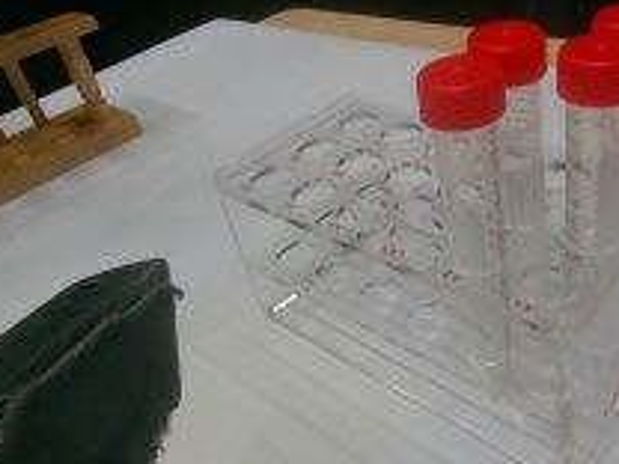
[request] Tell me the distance from the viewpoint to the point at (409, 328).
1: 16.1 cm 2: 24.8 cm
[reply] 2
[request] How far does the camera sit from the point at (394, 361)?
1: 45.1 cm 2: 80.5 cm 3: 25.3 cm
[reply] 3
[request] Is the point at (117, 260) at less than 90 cm from the camera?
1: Yes 2: No
[reply] 1
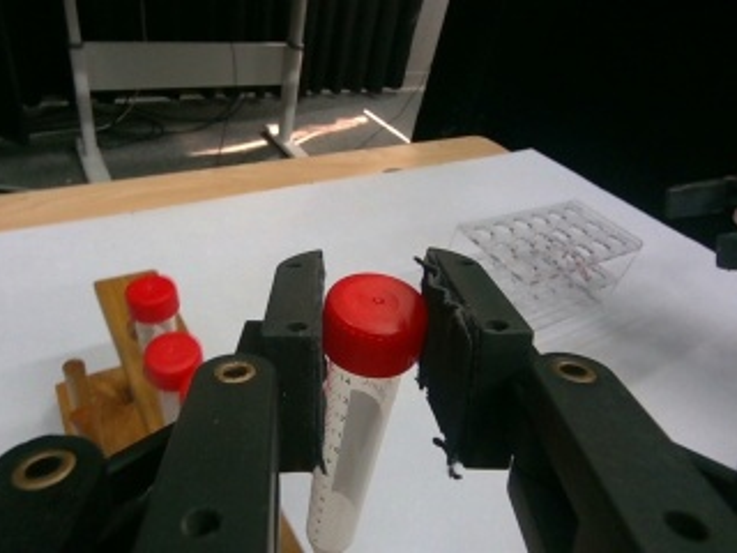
[request] Tell me the distance from the viewpoint to the point at (609, 79).
1: 38.7 cm 2: 21.9 cm 3: 68.5 cm 4: 121.2 cm
[reply] 4
[request] How far does the camera sit from the point at (12, 422)?
1: 81.6 cm 2: 47.3 cm 3: 27.4 cm 4: 15.9 cm
[reply] 3
[request] Is the point at (422, 480) at less than 20 cm from the camera?
1: No 2: Yes
[reply] 1
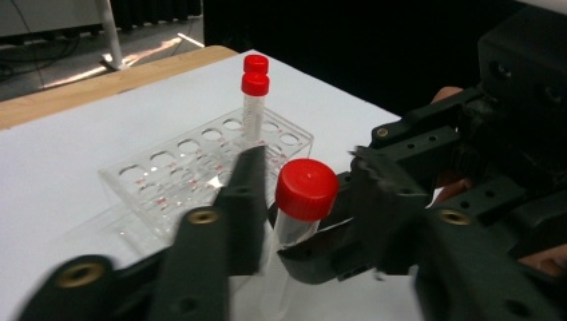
[request] Tell me the distance from the viewpoint to the rack at (201, 166).
1: 22.1 cm 2: 35.8 cm
[reply] 1
[request] How far does the camera sit from the tube at (294, 221)?
1: 10.1 cm 2: 16.9 cm
[reply] 1
[request] Is the glossy red plastic cap at (306, 187) at less than 17 cm from the camera?
1: Yes 2: No
[reply] 1
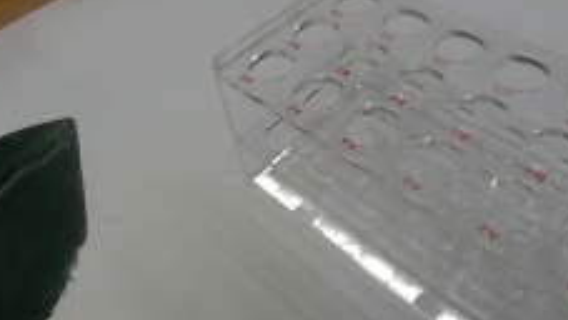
[request] Tell me the distance from the viewpoint to the point at (391, 178).
1: 76.2 cm 2: 7.2 cm 3: 34.8 cm 4: 15.9 cm
[reply] 4
[request] How far does the camera sit from the point at (263, 223)?
1: 5.0 cm 2: 2.3 cm 3: 23.9 cm 4: 10.9 cm
[reply] 3
[request] Is the point at (299, 303) at less than 13 cm from the camera?
1: No 2: Yes
[reply] 1
